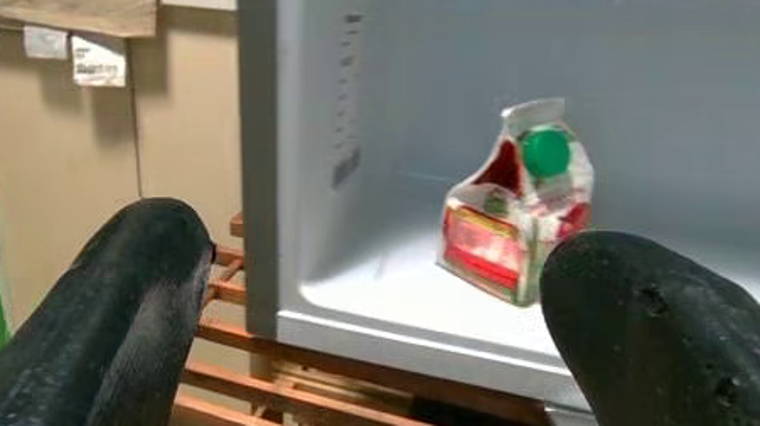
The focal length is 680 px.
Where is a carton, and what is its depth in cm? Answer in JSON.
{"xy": [518, 224], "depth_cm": 40.5}
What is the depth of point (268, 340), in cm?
43.7
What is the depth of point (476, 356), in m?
0.387
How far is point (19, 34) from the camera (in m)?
0.932
